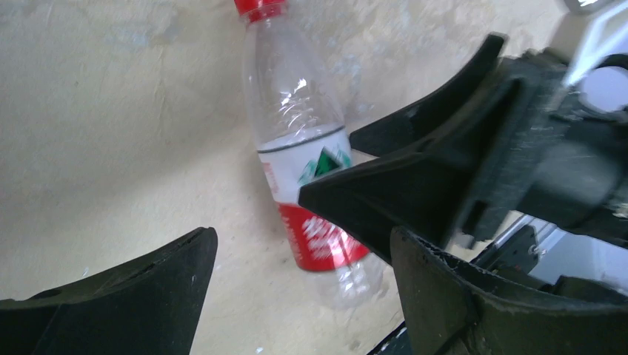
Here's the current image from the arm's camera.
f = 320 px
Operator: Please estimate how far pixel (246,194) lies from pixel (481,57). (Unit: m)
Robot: 0.187 m
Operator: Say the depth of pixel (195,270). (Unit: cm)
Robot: 12.2 cm
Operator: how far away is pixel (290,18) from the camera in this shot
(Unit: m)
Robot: 0.239 m
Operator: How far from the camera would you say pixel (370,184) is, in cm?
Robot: 15.3 cm
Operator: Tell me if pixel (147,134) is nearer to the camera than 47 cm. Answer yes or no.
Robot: Yes
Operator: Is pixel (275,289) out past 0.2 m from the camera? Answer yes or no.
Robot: Yes
